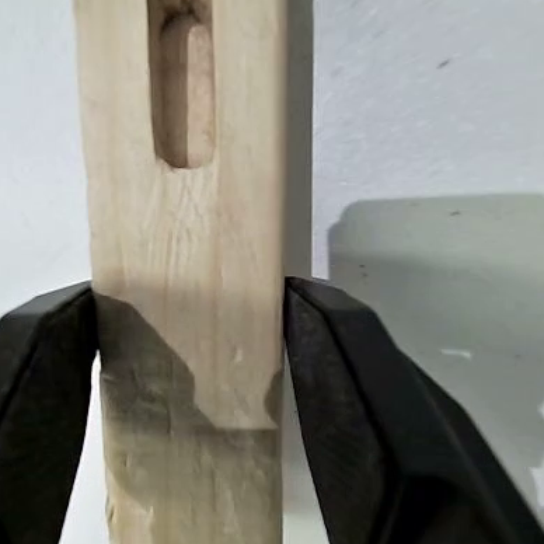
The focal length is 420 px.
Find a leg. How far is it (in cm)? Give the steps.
Location: (187, 195)
Opposite edges: (91, 264), (282, 264)
Size in the image = 282 - 91 = 191 px
True size: about 3.9 cm
Depth = focal length * true size / size in the image = 420 * 3.9 / 191 = 8.6 cm
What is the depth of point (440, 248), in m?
0.10
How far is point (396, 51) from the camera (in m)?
0.09
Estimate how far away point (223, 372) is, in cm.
8.7
